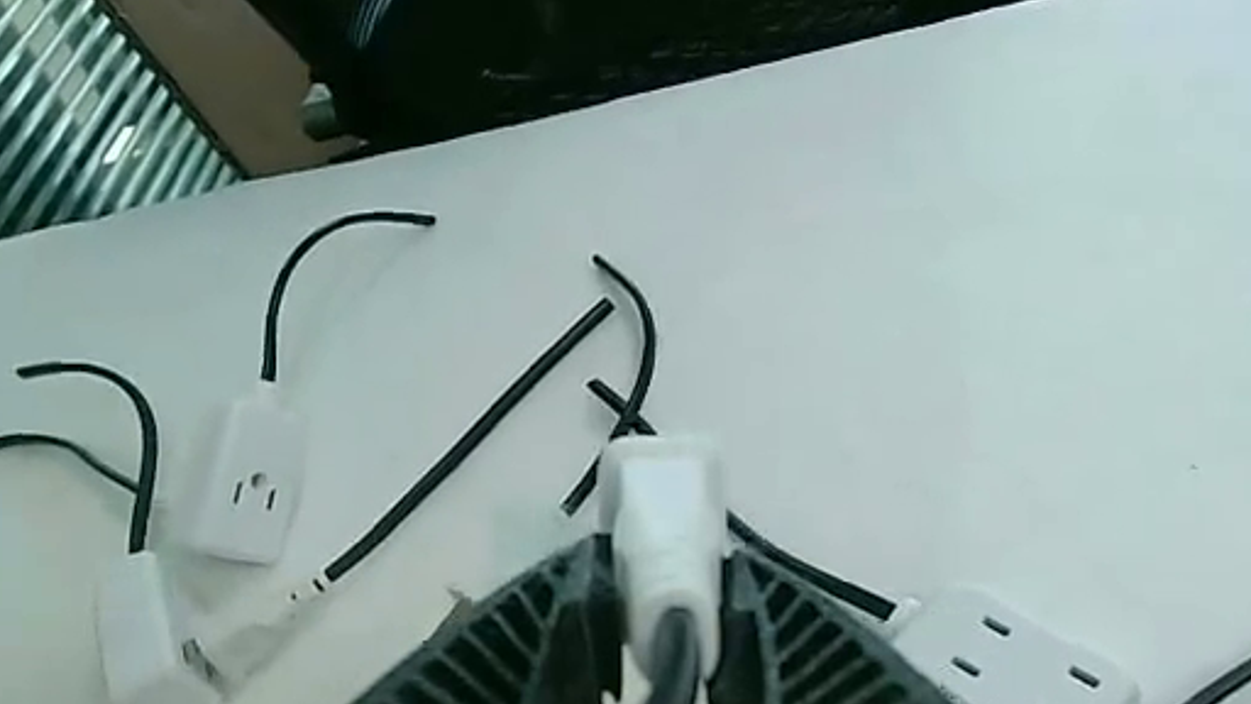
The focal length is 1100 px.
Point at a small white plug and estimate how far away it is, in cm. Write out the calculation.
Location: (243, 492)
Edge pixels: (222, 555), (274, 387)
Span in pixels = √((274 − 222)² + (555 − 387)²) = 176 px
Actual span ≈ 5.4 cm
Distance = focal length × actual span / span in pixels = 1100 × 5.4 / 176 = 33.8 cm
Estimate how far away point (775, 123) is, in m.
0.411
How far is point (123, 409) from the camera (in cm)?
41.1
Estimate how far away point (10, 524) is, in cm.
38.9
